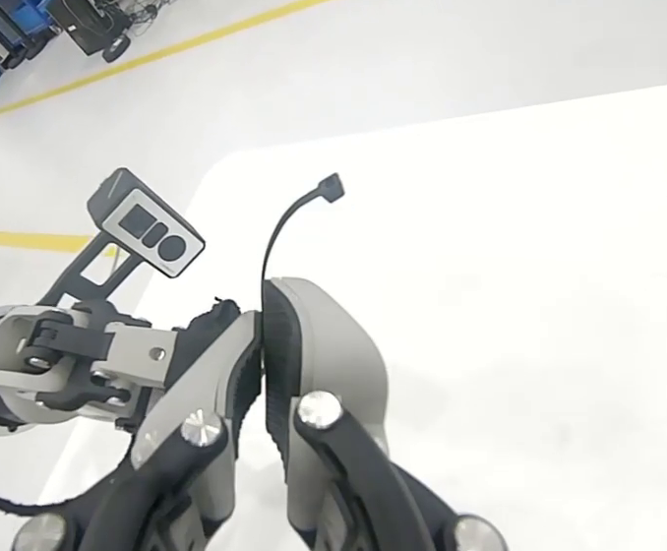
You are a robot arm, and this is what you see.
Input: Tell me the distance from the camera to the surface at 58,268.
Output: The surface at 58,268 sits about 6.7 ft away.
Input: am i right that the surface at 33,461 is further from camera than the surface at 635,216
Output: yes
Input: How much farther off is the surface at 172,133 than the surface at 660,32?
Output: Depth difference is 2.8 ft.
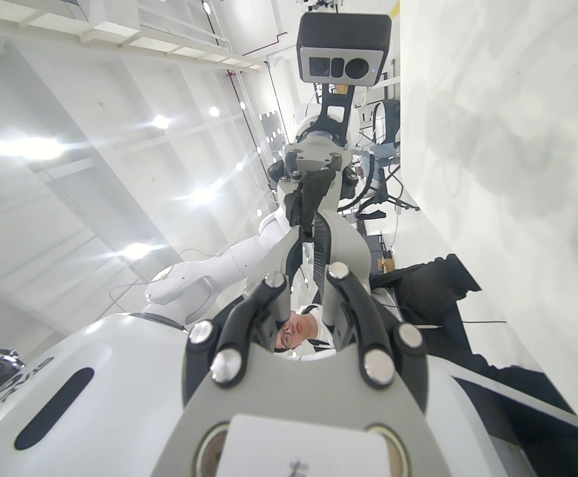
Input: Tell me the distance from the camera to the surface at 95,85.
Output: The surface at 95,85 sits about 11.3 ft away.
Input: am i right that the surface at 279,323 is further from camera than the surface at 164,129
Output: no
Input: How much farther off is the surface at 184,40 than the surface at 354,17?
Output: Depth difference is 13.6 ft.
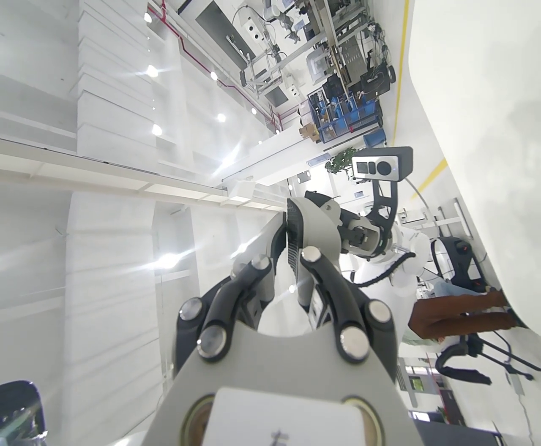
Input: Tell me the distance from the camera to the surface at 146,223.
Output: The surface at 146,223 sits about 13.2 ft away.
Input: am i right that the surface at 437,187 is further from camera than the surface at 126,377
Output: no
